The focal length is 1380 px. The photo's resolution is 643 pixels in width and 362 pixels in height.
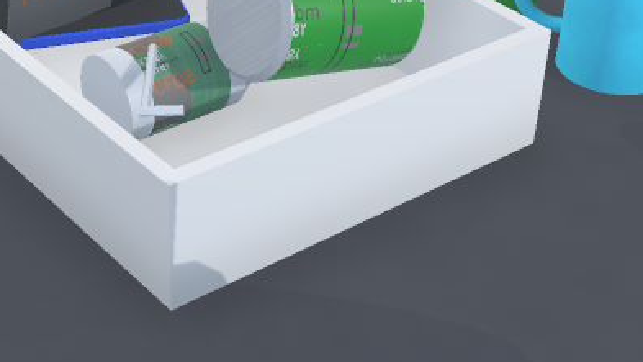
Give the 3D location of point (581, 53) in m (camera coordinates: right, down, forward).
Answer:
(0.162, -0.080, 0.870)

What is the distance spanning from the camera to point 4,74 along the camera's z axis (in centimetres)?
74.3

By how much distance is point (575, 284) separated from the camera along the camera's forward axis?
71.4 cm

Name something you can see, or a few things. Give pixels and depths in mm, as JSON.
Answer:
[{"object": "hex key", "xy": [148, 90], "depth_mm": 741}, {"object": "mug", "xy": [616, 5], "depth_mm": 841}]

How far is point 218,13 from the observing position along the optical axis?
30.58 inches

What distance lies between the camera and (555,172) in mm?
798

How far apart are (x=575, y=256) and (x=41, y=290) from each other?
0.912ft

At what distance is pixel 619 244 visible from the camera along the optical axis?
74.4 centimetres

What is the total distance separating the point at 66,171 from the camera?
722 millimetres

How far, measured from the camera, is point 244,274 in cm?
70.4

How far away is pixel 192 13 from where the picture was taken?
93.0 centimetres

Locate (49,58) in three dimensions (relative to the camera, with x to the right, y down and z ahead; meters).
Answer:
(-0.173, -0.078, 0.872)
